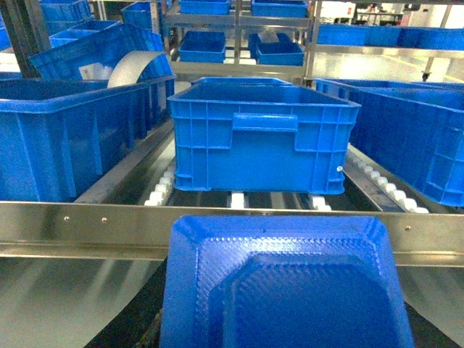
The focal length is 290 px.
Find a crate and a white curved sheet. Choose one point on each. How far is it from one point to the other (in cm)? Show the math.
Crate: at (262, 141), depth ≈ 48.4 cm
White curved sheet: at (135, 69), depth ≈ 77.1 cm
Offset across the image ≈ 39.0 cm
Depth offset = 77.1 - 48.4 = 28.7 cm
Distance = sqrt(offset across the image^2 + depth offset^2) = sqrt(39.0^2 + 28.7^2) = 48.4 cm
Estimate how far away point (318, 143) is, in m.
0.484
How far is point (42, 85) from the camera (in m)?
0.799
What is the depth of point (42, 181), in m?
0.425
